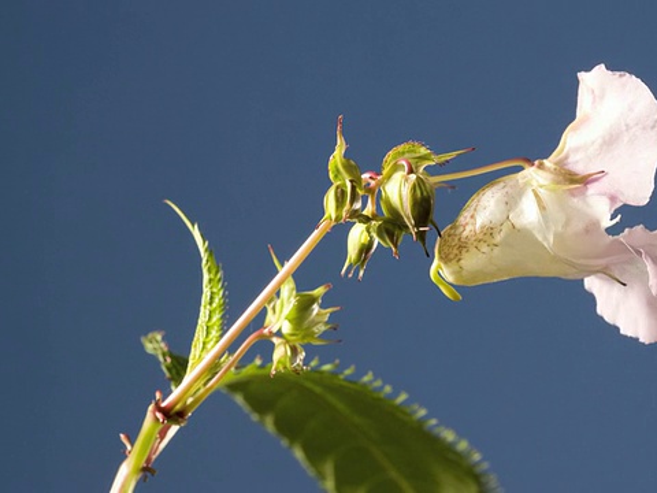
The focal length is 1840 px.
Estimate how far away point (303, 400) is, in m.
0.310
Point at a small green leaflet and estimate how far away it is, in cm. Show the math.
Position in the image: (207, 297)
Edges: (173, 203), (201, 359)
Apparent span = √((201 − 173)² + (359 − 203)²) = 158 px
True span ≈ 2.6 cm
Distance from the camera = focal length × true span ÷ apparent span = 1840 × 2.6 ÷ 158 = 30.3 cm
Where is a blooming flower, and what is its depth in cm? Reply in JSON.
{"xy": [579, 221], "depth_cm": 29.0}
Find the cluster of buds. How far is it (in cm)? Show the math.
Position in the image: (393, 199)
Edges: (341, 274), (461, 149)
Apparent span = √((461 − 341)² + (274 − 149)²) = 173 px
True span ≈ 2.6 cm
Distance from the camera = focal length × true span ÷ apparent span = 1840 × 2.6 ÷ 173 = 27.7 cm
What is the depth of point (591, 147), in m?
0.292
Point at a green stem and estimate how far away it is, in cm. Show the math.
Position in the image: (242, 322)
Edges: (166, 412), (330, 221)
Apparent span = √((330 − 166)² + (412 − 221)²) = 252 px
True span ≈ 4.0 cm
Distance from the camera = focal length × true span ÷ apparent span = 1840 × 4.0 ÷ 252 = 29.2 cm
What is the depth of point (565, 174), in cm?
28.9
